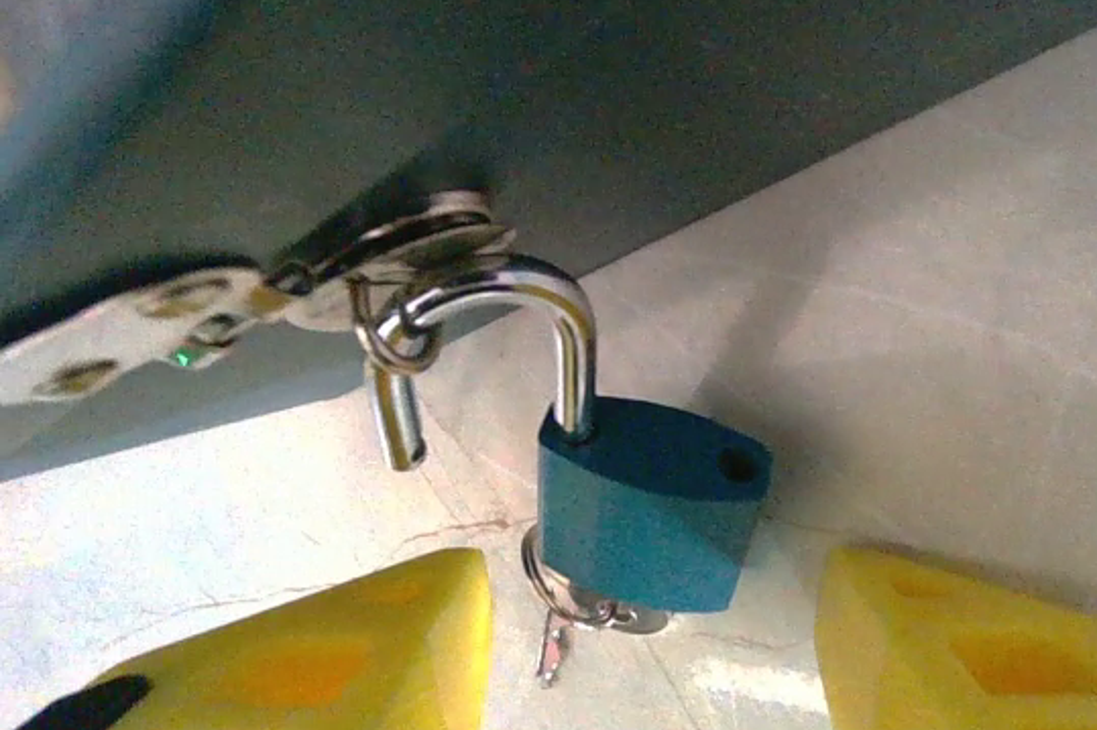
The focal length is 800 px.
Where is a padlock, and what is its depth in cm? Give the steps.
Location: (648, 507)
Endpoints: (541, 477), (752, 530)
Size in pixels = sqrt((752 - 541)^2 + (530 - 477)^2) = 218 px
Real size ≈ 2.4 cm
Depth = focal length * real size / size in pixels = 800 * 2.4 / 218 = 8.8 cm
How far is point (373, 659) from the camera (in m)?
0.067
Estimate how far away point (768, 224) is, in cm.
9.3
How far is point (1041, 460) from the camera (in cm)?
7.9
